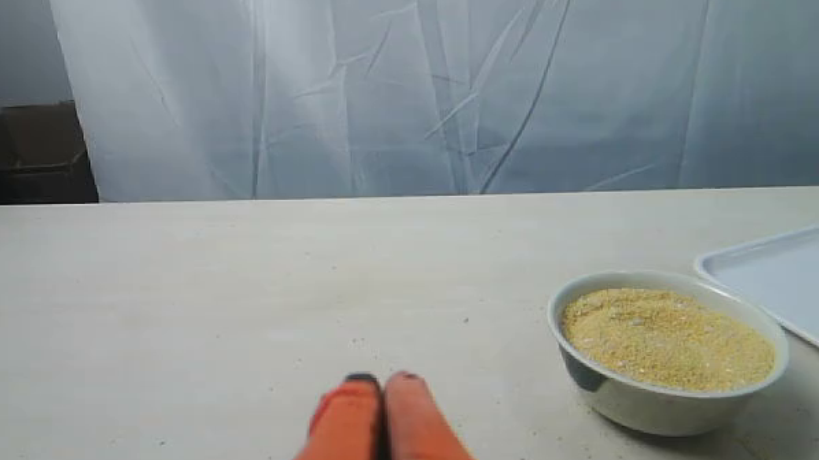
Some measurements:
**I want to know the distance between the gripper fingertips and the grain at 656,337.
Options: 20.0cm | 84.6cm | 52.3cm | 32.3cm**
32.3cm

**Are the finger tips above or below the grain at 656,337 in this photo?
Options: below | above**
below

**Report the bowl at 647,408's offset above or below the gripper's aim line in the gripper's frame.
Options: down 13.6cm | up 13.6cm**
down 13.6cm

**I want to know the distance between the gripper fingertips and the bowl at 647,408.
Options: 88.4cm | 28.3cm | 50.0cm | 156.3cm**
28.3cm

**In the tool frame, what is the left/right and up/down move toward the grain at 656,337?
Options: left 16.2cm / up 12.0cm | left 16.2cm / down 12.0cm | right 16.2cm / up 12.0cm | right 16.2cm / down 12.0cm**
right 16.2cm / down 12.0cm

